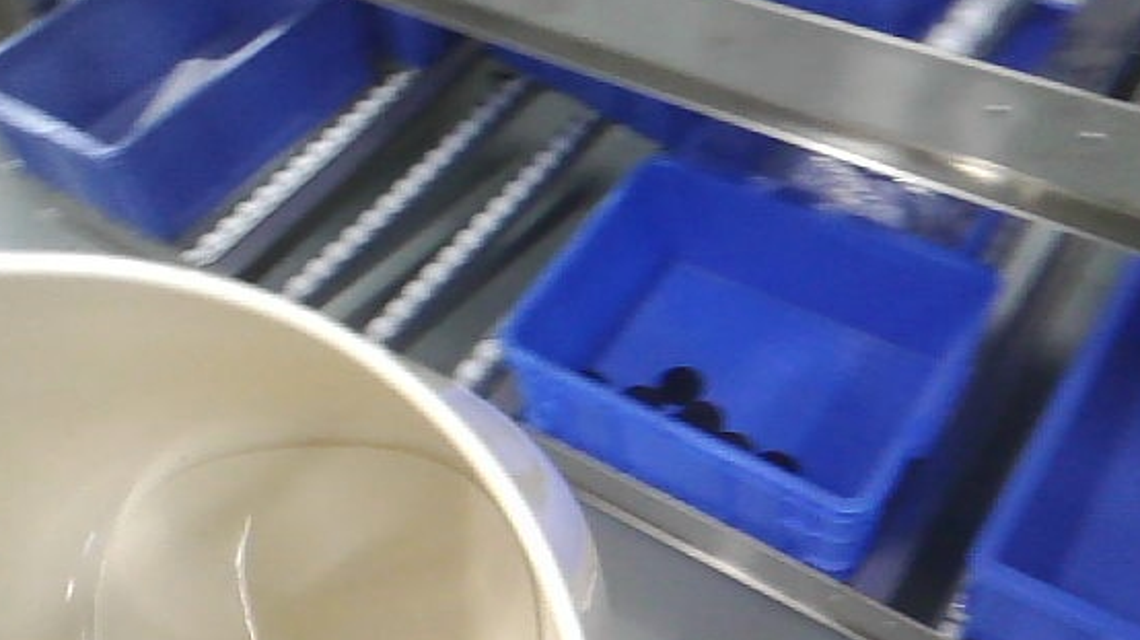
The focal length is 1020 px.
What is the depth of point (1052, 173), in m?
0.551
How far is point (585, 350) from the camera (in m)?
1.222
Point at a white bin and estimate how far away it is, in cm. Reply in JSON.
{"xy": [212, 606], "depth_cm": 20.7}
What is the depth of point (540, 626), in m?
0.175
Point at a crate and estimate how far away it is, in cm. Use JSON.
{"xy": [745, 361], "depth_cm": 118.6}
